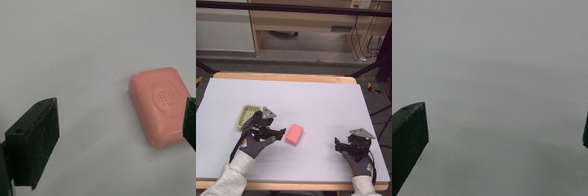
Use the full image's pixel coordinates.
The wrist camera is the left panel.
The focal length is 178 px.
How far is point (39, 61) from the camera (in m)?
0.224
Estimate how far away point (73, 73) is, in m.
0.217
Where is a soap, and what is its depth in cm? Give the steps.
Position in the image: (160, 105)
Endpoints: (151, 70), (178, 142)
Size in the image = √((178 − 151)² + (142 − 70)²) = 77 px
Actual size ≈ 7.5 cm
Depth = focal length × actual size ÷ size in the image = 178 × 7.5 ÷ 77 = 17.3 cm
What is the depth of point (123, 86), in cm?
20.9
